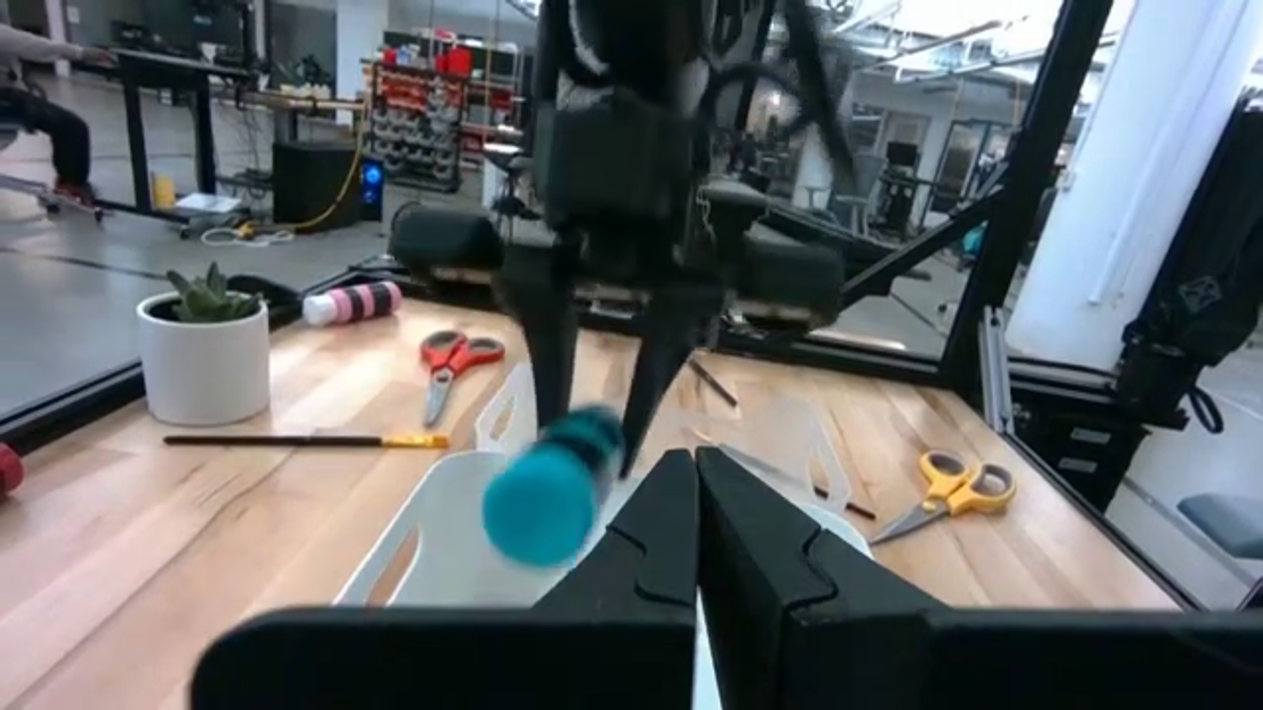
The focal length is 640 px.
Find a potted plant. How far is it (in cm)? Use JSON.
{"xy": [204, 322], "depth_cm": 42.2}
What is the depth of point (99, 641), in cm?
26.5
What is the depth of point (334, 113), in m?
4.12
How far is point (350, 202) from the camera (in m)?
4.15
